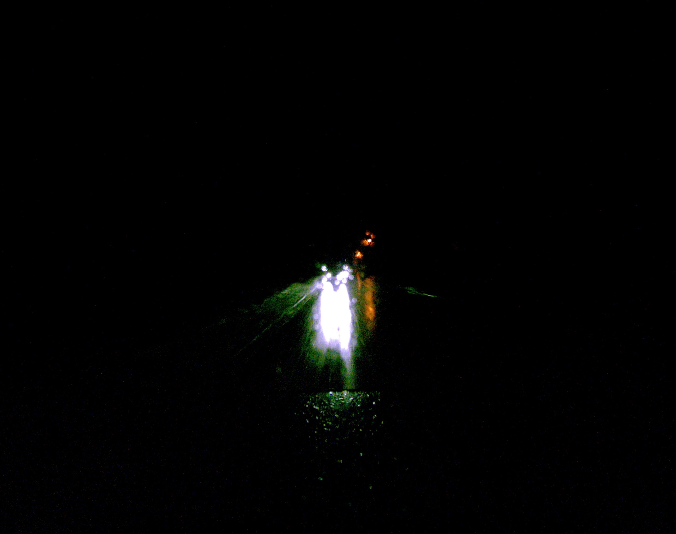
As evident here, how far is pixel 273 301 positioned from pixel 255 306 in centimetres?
196

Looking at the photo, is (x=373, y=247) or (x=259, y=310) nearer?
(x=259, y=310)

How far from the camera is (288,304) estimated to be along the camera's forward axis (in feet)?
34.9

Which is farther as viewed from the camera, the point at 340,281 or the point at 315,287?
the point at 340,281

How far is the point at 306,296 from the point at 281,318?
18.3 ft

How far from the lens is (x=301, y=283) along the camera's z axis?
73.5 ft

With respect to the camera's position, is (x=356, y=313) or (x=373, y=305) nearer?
(x=356, y=313)

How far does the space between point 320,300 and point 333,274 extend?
1338 cm

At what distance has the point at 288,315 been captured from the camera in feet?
28.2

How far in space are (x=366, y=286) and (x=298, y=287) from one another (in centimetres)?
599

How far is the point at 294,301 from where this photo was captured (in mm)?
11408

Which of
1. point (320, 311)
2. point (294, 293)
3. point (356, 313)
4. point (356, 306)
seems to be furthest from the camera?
point (294, 293)

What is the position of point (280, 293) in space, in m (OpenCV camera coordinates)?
(-3.43, 1.40, 13.82)

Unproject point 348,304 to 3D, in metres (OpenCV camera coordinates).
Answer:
(0.43, 1.60, 10.91)

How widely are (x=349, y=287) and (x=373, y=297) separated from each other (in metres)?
6.15

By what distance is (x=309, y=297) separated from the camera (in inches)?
546

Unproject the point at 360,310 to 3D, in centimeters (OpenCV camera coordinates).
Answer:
(83, 159, 933)

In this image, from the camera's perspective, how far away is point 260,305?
9925 millimetres

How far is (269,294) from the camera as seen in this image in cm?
1427

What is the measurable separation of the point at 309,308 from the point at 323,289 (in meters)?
8.72

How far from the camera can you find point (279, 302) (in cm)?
1102

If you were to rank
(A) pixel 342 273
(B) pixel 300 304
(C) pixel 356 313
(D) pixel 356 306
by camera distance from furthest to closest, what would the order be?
(A) pixel 342 273 → (B) pixel 300 304 → (D) pixel 356 306 → (C) pixel 356 313

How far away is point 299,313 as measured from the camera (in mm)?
9053
